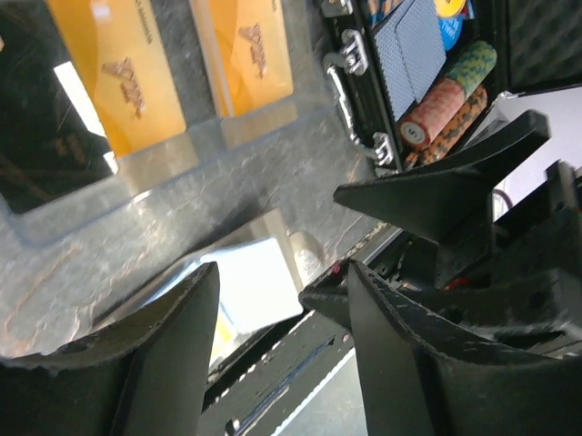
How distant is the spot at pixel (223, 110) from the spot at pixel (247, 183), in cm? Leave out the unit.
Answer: 6.8
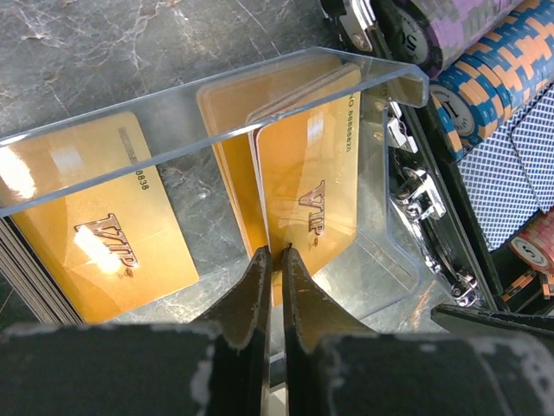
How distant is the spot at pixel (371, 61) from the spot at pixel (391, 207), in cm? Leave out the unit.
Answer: 10.3
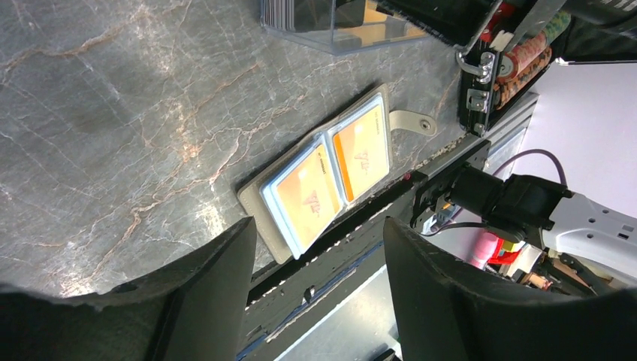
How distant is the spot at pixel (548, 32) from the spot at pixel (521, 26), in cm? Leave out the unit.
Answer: 32.2
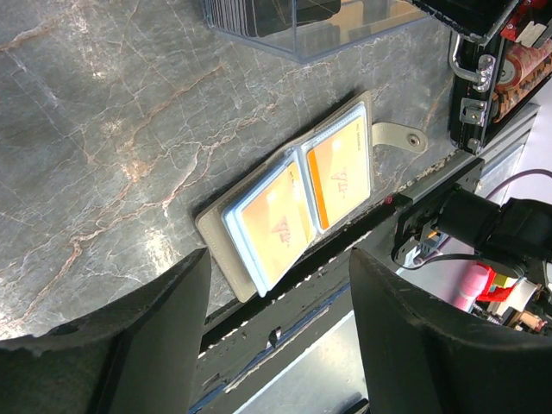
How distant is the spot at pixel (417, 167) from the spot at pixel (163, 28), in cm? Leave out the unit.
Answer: 31.7
